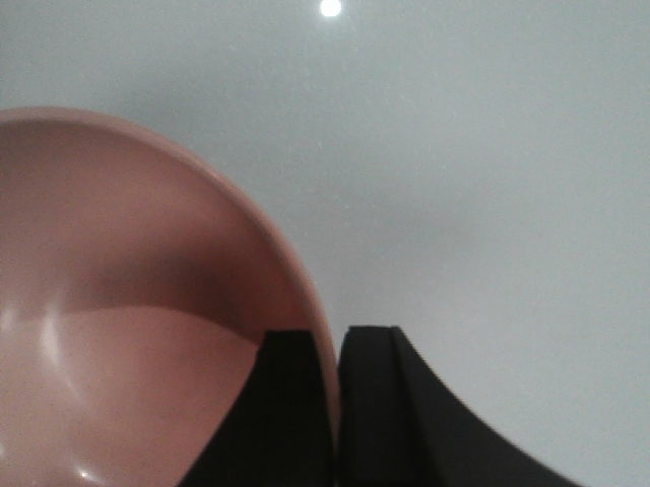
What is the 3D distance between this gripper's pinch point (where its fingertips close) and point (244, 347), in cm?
3.9

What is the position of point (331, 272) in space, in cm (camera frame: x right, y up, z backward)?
(0.4, -1.8, -22.6)

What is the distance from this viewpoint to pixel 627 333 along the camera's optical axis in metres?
0.221

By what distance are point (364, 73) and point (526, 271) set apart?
118 millimetres

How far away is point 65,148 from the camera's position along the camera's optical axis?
0.117m

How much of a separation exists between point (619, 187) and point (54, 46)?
0.273 m

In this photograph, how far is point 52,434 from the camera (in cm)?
14.6

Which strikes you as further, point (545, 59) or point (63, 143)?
point (545, 59)

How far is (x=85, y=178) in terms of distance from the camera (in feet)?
0.408

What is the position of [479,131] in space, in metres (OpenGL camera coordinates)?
(0.074, 0.047, -0.234)

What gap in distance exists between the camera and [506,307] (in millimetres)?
224

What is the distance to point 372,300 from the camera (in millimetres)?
225

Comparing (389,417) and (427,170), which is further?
(427,170)

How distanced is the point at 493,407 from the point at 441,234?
78mm

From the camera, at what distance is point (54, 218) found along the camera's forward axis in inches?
5.16

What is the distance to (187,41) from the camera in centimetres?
24.0

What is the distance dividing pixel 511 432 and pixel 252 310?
0.140 metres

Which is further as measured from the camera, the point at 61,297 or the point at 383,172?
the point at 383,172

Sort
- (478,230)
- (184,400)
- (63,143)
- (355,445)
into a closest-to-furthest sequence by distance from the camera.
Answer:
(355,445), (63,143), (184,400), (478,230)

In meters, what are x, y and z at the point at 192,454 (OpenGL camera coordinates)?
(-0.038, -0.064, -0.146)

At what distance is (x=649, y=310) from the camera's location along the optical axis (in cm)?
22.2

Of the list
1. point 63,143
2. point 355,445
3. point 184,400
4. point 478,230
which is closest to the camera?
point 355,445

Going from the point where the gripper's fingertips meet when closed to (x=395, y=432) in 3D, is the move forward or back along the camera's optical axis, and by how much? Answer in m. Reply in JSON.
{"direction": "back", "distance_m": 0.037}

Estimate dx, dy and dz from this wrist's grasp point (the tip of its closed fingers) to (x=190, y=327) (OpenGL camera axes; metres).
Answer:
(-0.042, 0.004, -0.031)

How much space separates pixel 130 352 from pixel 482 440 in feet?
0.364

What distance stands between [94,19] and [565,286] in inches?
9.96

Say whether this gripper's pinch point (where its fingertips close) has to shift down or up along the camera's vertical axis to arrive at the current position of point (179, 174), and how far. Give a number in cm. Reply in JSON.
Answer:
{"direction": "up", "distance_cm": 4.6}
